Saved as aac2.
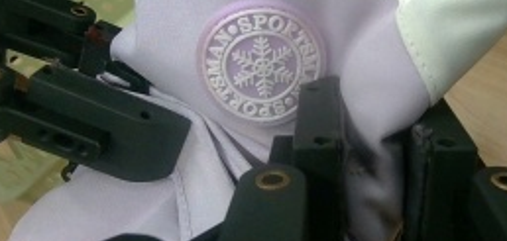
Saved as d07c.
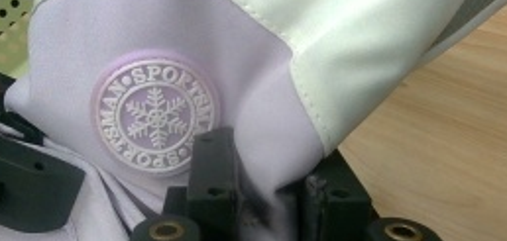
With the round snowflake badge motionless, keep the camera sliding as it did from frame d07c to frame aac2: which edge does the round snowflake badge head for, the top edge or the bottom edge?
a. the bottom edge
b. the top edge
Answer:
b
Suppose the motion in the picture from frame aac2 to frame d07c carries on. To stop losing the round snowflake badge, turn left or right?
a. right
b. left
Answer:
b
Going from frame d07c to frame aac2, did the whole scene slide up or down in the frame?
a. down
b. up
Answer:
b
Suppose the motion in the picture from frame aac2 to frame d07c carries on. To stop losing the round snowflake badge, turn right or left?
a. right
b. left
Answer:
b
